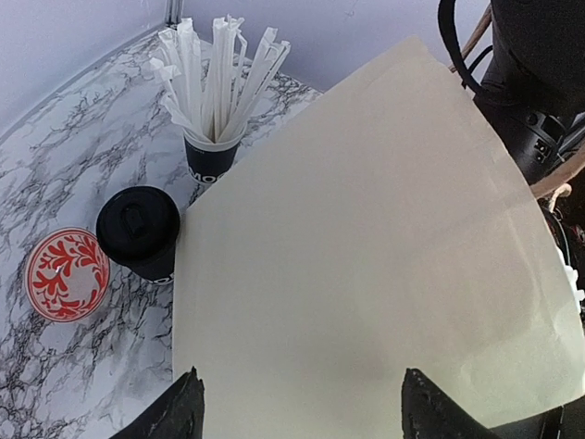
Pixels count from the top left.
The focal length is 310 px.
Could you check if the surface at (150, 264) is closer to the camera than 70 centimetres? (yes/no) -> Yes.
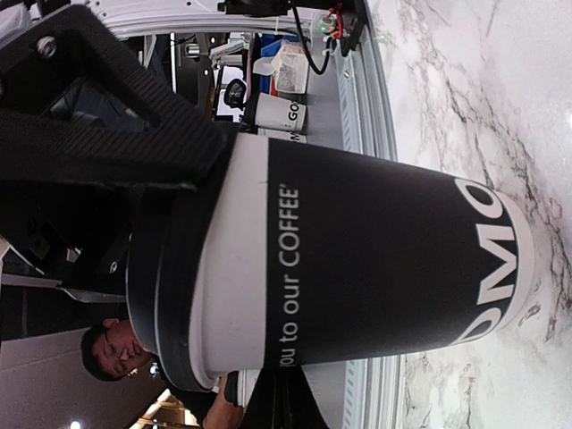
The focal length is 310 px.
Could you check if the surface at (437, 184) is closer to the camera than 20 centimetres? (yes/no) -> Yes.
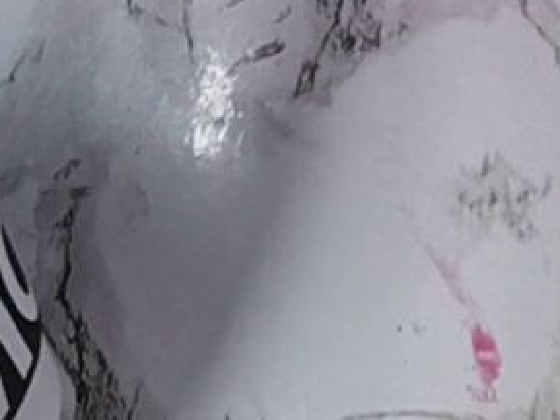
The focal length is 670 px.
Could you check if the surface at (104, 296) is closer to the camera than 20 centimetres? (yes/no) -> Yes.
